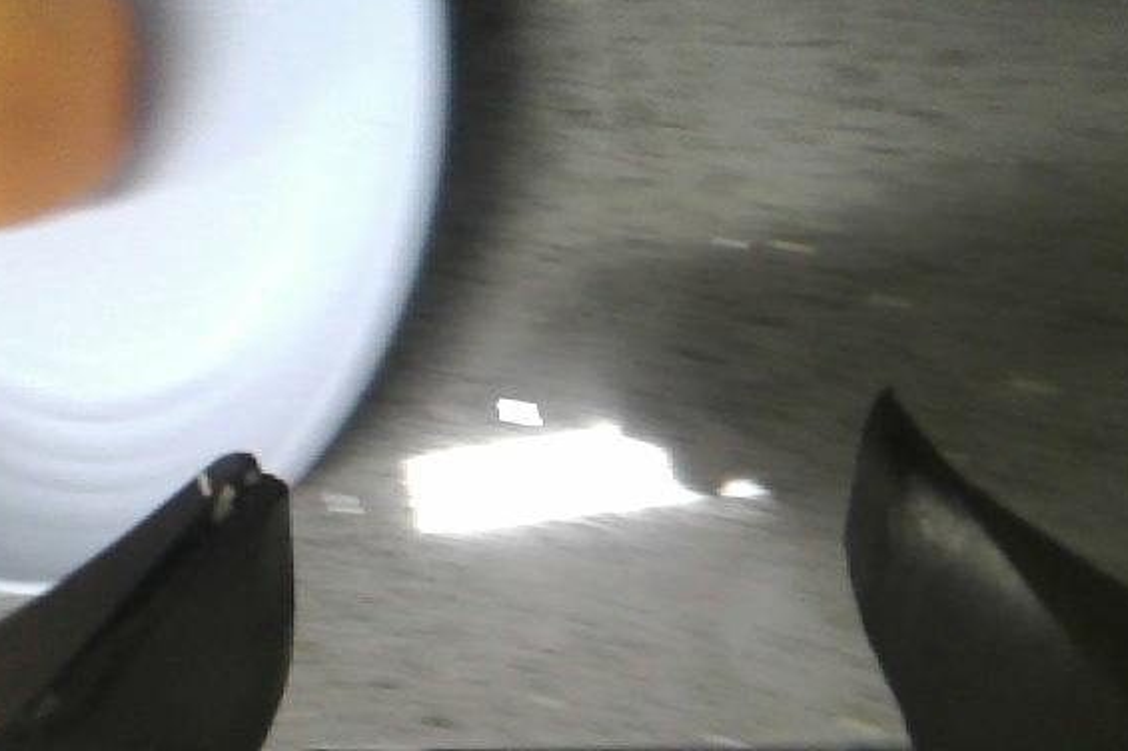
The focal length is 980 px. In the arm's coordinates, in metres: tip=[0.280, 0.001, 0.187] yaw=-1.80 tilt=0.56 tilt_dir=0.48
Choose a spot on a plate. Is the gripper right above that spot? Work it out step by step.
Plate: pixel (196, 316)
Spot straight below the gripper: (718, 435)
Gap right in the image ≈ -0.123 m
Gap up in the image ≈ 0.024 m
Image right, in the arm's axes = (cos(yaw), sin(yaw)) = (cos(-1.80), sin(-1.80)) = (-0.227, -0.974)
Image up, in the arm's axes = (-sin(yaw), cos(yaw)) = (0.974, -0.227)
Move = gap right × image right + gap up × image up = -0.123 × (-0.227, -0.974) + 0.024 × (0.974, -0.227) = (0.051, 0.114) m
New position = tip + move = (0.280, 0.001) + (0.051, 0.114) = (0.331, 0.115) m
Length of the move = √(0.051² + 0.114²) = 0.125 m
Lined up (within 0.02 m)? 0.125 ≥ 0.02, so no
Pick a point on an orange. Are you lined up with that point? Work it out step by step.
Orange: pixel (22, 32)
Spot straight below the gripper: (718, 435)
Gap right in the image ≈ -0.114 m
Gap up in the image ≈ 0.077 m
Image right, in the arm's axes = (cos(yaw), sin(yaw)) = (cos(-1.80), sin(-1.80)) = (-0.227, -0.974)
Image up, in the arm's axes = (-sin(yaw), cos(yaw)) = (0.974, -0.227)
Move = gap right × image right + gap up × image up = -0.114 × (-0.227, -0.974) + 0.077 × (0.974, -0.227) = (0.101, 0.094) m
New position = tip + move = (0.280, 0.001) + (0.101, 0.094) = (0.381, 0.095) m
Length of the move = √(0.101² + 0.094²) = 0.138 m
Lined up (within 0.02 m)? 0.138 ≥ 0.02, so no
